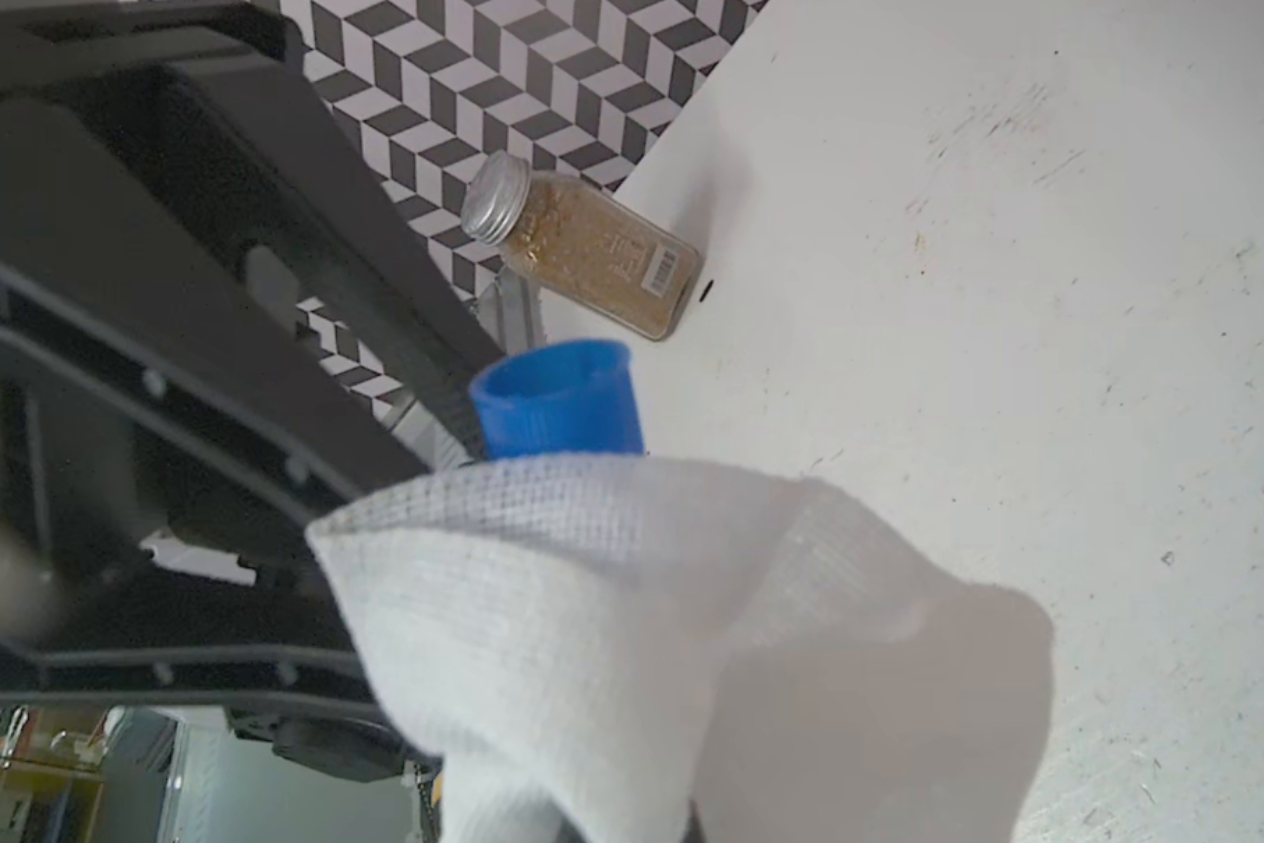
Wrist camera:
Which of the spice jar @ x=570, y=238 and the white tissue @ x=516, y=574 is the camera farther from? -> spice jar
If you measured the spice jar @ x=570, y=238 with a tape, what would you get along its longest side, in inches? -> 4.7
